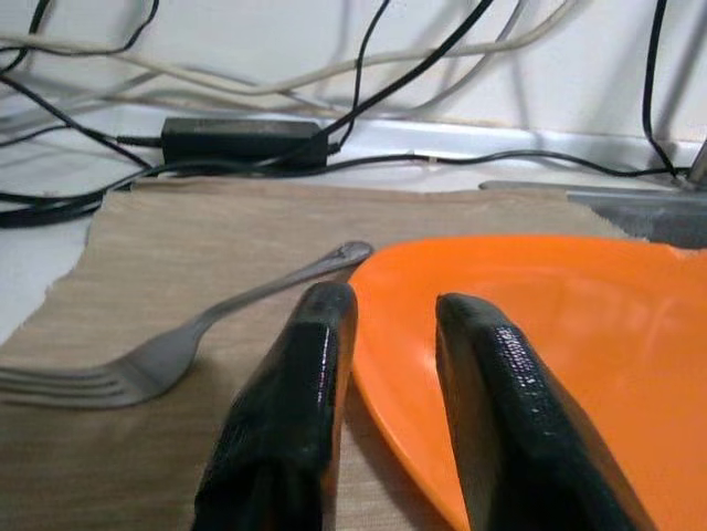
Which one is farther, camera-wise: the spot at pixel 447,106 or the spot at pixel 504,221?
The spot at pixel 447,106
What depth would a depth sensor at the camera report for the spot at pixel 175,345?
17.0 centimetres
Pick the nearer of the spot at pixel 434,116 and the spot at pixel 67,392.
The spot at pixel 67,392
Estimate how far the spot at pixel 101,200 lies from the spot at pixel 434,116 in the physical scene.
31.4 centimetres
